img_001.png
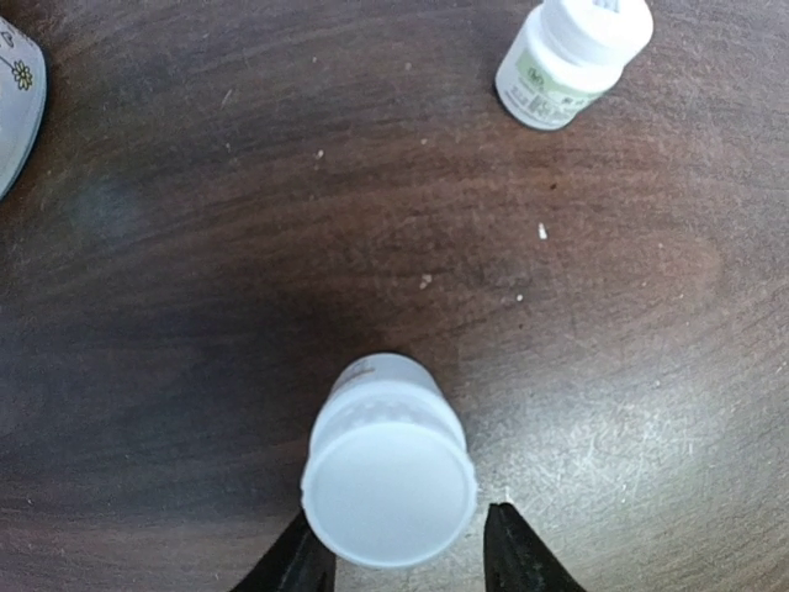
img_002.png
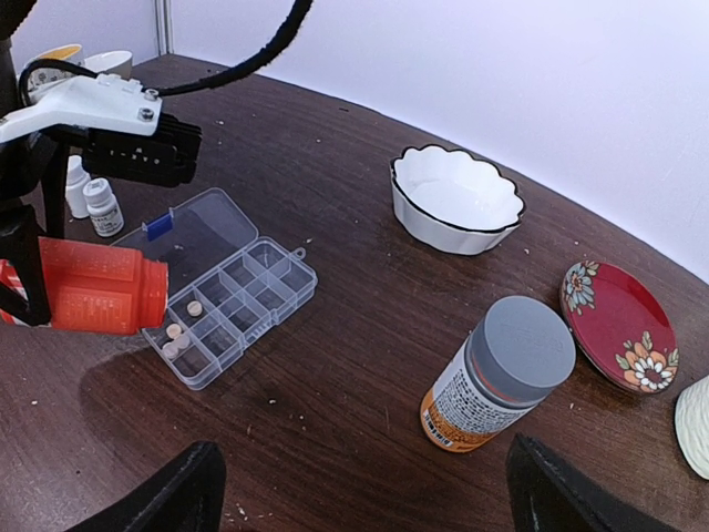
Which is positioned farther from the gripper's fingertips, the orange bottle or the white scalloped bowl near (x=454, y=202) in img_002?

the white scalloped bowl

